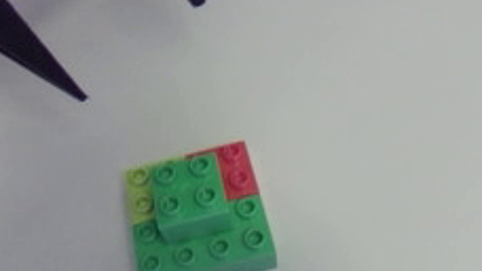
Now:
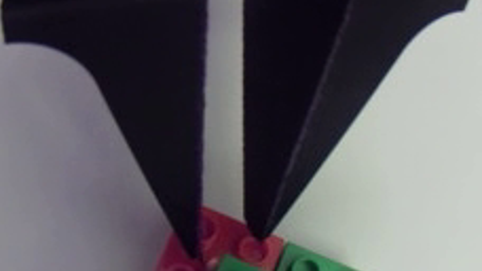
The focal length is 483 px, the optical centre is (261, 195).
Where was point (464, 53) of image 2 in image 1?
[343, 25]
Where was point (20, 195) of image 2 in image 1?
[78, 189]
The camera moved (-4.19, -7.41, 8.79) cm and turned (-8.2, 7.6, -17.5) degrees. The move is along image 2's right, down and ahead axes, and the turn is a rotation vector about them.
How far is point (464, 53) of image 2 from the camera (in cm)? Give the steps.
In image 1: (343, 25)
Lens distortion: too large to triangulate
Estimated depth ≈ 20.8 cm
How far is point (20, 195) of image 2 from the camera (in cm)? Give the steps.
In image 1: (78, 189)
Lens distortion: too large to triangulate
Estimated depth ≈ 14.8 cm
